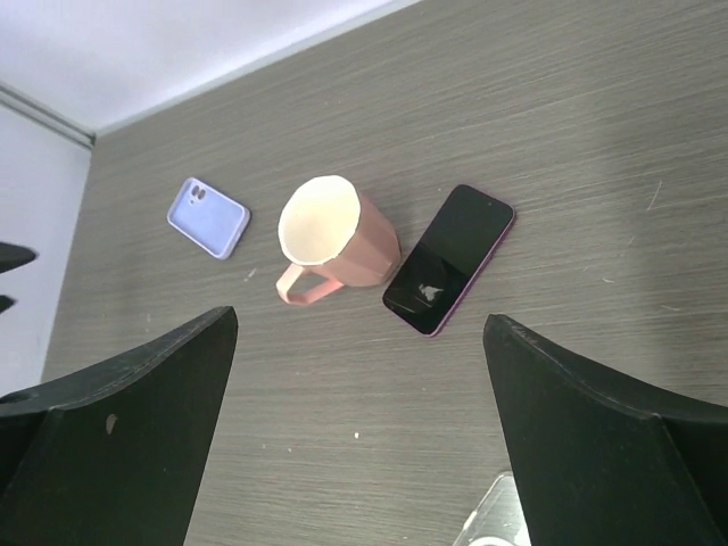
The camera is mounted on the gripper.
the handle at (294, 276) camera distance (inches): 15.4
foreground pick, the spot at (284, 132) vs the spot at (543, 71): spot at (543, 71)
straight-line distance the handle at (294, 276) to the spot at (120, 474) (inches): 12.3
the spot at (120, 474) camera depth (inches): 3.2
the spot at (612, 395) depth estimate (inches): 3.2
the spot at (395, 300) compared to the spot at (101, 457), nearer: spot at (101, 457)
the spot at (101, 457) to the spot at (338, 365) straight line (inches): 15.3
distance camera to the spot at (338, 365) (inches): 18.1
